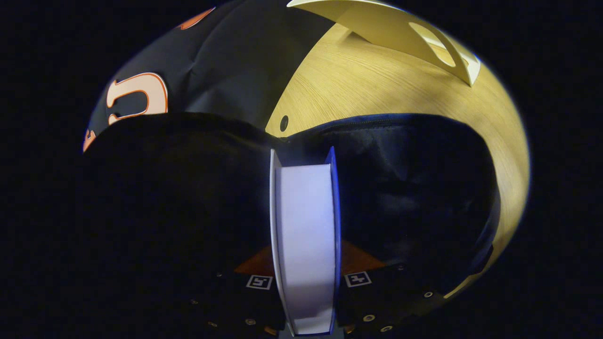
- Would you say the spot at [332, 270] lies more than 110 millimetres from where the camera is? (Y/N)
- N
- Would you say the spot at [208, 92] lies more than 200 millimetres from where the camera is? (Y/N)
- Y
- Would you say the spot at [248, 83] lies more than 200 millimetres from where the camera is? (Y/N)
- Y
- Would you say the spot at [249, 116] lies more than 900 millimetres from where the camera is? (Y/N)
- N
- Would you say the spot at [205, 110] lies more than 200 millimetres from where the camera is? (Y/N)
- Y
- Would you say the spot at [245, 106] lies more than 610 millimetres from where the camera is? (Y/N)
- N
